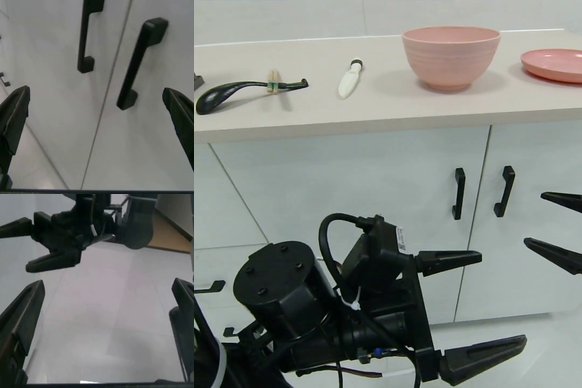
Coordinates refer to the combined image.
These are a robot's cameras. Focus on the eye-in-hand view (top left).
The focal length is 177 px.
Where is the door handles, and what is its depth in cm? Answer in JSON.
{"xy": [139, 61], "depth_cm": 15.4}
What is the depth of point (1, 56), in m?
0.722
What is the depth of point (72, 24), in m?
0.249
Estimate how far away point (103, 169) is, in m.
0.304
